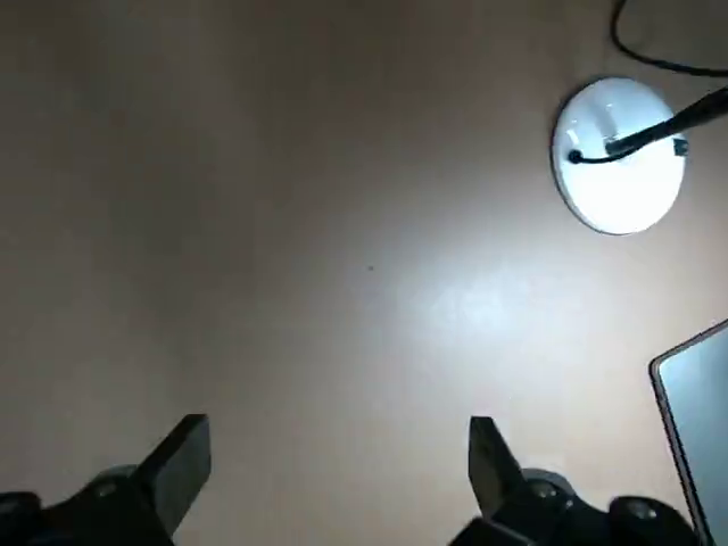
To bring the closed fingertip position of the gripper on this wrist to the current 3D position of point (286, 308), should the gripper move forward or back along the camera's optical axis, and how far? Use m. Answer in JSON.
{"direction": "forward", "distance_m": 0.165}

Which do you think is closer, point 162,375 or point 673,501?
point 162,375

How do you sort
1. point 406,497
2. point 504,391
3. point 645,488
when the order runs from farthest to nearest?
point 645,488 → point 504,391 → point 406,497

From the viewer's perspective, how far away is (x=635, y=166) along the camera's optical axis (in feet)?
1.307

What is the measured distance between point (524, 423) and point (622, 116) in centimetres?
28.7

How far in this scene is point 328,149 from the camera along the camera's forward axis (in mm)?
330

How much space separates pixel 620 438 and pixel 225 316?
1.201ft

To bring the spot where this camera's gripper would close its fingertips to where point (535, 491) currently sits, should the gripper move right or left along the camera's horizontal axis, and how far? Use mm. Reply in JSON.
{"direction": "right", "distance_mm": 45}

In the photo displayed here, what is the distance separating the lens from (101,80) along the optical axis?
11.32 inches

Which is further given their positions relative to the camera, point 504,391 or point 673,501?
point 673,501

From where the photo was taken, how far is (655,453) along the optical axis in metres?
0.414

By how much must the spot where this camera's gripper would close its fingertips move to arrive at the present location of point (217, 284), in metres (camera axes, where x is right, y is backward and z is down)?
(-0.095, -0.152, -0.047)

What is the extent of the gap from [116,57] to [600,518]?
0.353 metres

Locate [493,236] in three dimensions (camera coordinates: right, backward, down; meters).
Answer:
(0.106, -0.368, -0.036)

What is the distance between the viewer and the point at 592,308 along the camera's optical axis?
0.396 m

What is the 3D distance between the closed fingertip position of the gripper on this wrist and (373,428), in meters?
0.194

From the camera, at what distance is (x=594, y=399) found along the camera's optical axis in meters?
0.395

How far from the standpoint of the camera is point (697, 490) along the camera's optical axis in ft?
1.386

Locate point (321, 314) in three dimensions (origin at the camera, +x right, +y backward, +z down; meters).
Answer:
(-0.033, -0.328, 0.026)

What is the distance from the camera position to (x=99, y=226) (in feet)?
0.943

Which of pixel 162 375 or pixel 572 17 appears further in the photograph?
pixel 572 17

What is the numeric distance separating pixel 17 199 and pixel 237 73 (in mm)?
164

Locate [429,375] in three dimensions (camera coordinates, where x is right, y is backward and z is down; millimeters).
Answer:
(50, -352, 77)

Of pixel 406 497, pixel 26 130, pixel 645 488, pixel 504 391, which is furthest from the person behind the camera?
pixel 645 488

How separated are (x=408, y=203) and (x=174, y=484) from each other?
0.895 feet

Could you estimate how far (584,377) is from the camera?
0.392 meters

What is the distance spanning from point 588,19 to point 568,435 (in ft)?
1.223
